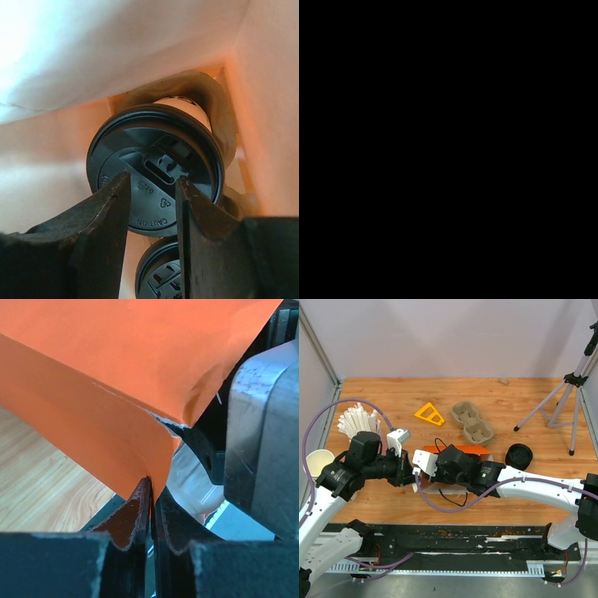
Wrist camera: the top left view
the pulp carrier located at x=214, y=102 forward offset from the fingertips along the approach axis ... 4.1 cm
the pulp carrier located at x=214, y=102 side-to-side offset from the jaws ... 3.6 cm right
